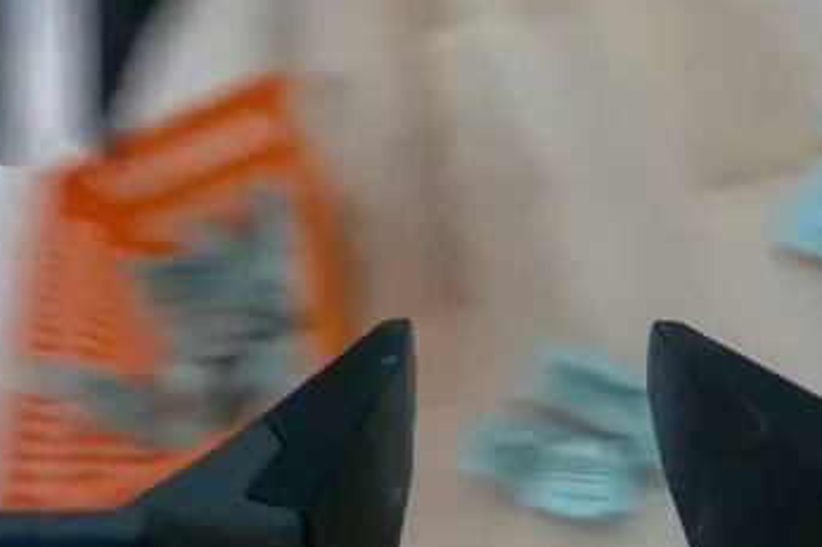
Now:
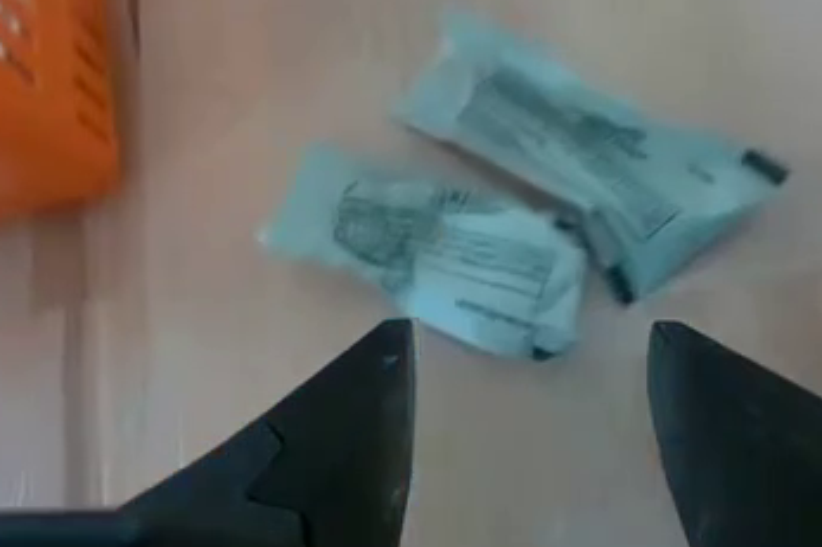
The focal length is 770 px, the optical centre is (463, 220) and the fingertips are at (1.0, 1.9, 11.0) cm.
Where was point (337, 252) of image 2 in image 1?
[491, 470]
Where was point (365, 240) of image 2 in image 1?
[507, 463]
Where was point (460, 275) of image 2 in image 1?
[557, 478]
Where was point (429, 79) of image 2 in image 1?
[536, 374]
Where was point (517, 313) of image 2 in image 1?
[591, 495]
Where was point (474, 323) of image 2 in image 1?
[564, 503]
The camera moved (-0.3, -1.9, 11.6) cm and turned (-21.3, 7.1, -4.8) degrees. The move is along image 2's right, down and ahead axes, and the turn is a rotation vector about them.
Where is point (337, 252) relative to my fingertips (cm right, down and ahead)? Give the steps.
In image 1: (491, 470)
Lens distortion: small
Without the rotation = (491, 470) rotated by (21.3, -7.1, 4.8) degrees = (387, 173)
Disparity in y = 173 − 252 = -79 px
Pixels from centre = 173 − 220 = -47 px
Depth = (focal length × move down − pixels from centre × move ahead) ÷ disparity = (770 × (-1.9) − (-47) × 11.6) ÷ (-79) = (-1463 − (-545.2)) ÷ (-79) = -917.8 ÷ (-79) = 11.6 cm
Right of the camera = (x − centre x) × depth ÷ focal length = (337 − 463) × 11.6 ÷ 770 = -1.9 cm
Down from the camera = (y − centre y) × depth ÷ focal length = (252 − 220) × 11.6 ÷ 770 = 0.5 cm
From the fingertips = (right, down, depth) − fingertips = (-1.9, 0.5, 11.6) − (1.0, 1.9, 11.0) = (-2.9, -1.4, 0.6) cm
Would the fingertips close on that exact spot? maybe
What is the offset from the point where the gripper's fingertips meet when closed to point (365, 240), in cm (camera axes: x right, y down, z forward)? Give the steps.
In image 1: (507, 463)
Lens distortion: small
Without the rotation = (507, 463) rotated by (21.3, -7.1, 4.8) degrees = (403, 168)
Disparity in y = 168 − 240 = -72 px
Pixels from centre = 168 − 220 = -52 px
Depth = (focal length × move down − pixels from centre × move ahead) ÷ disparity = (770 × (-1.9) − (-52) × 11.6) ÷ (-72) = (-1463 − (-603.2)) ÷ (-72) = -859.8 ÷ (-72) = 11.9 cm
Right of the camera = (x − centre x) × depth ÷ focal length = (365 − 463) × 11.9 ÷ 770 = -1.5 cm
Down from the camera = (y − centre y) × depth ÷ focal length = (240 − 220) × 11.9 ÷ 770 = 0.3 cm
From the fingertips = (right, down, depth) − fingertips = (-1.5, 0.3, 11.9) − (1.0, 1.9, 11.0) = (-2.5, -1.6, 0.9) cm
Would the fingertips close on that exact spot? maybe
